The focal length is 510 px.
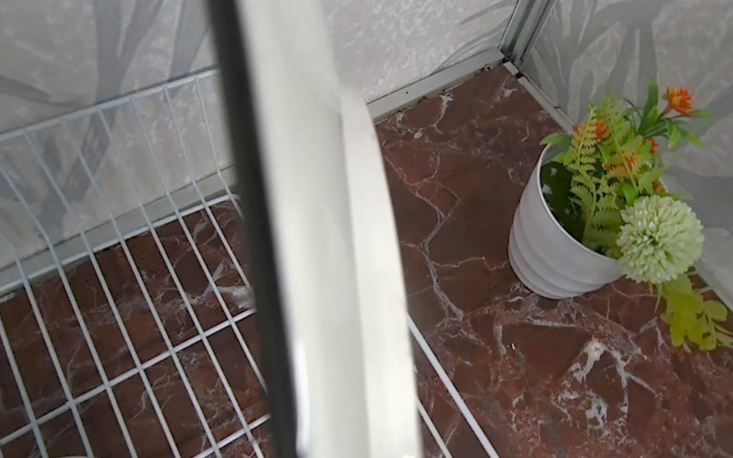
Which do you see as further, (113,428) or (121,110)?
(121,110)

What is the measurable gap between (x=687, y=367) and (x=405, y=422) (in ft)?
1.78

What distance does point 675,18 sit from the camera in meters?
0.56

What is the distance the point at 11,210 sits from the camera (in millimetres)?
436

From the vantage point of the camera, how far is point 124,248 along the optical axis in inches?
18.80

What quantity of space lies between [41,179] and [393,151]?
0.33 meters

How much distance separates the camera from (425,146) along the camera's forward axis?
592 millimetres

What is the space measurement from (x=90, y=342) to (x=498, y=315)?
0.37m

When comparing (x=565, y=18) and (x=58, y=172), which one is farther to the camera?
(x=565, y=18)

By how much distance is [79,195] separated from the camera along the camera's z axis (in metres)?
0.47

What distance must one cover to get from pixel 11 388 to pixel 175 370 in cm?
12.0

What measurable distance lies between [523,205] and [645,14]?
29.0 cm

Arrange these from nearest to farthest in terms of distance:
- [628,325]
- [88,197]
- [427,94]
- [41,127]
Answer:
1. [41,127]
2. [88,197]
3. [628,325]
4. [427,94]

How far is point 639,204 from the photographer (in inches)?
15.17

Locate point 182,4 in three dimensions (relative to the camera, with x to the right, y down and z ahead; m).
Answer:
(-0.138, -0.157, 0.404)

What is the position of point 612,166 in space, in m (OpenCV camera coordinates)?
(0.198, -0.046, 0.401)

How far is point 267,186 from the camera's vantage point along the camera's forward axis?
0.188 ft

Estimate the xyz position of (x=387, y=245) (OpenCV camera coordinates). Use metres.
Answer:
(0.004, 0.003, 0.084)

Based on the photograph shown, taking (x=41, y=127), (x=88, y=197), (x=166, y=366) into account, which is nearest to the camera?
(x=41, y=127)

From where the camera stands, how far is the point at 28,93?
380 millimetres

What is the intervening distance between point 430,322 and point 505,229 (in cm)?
14.1

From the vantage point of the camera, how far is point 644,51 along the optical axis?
0.60 m
